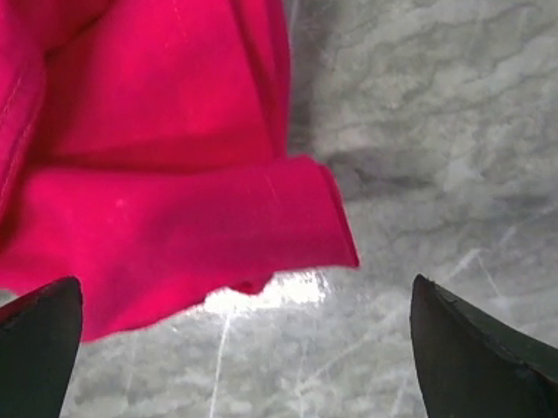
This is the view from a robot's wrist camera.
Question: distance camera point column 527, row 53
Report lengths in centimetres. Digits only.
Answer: 19.6

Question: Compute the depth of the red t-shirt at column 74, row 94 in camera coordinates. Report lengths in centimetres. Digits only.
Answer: 17.7

